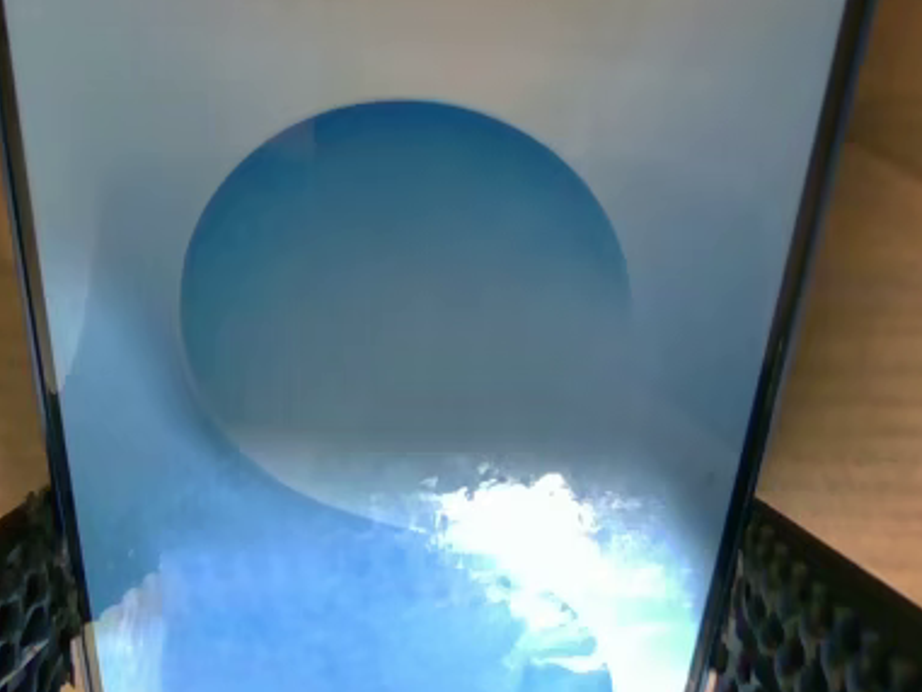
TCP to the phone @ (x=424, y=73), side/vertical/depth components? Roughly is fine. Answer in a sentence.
Seen from the gripper's frame, the fingertips reach the phone by moving 0 centimeters to the right, 6 centimeters up and 0 centimeters back.
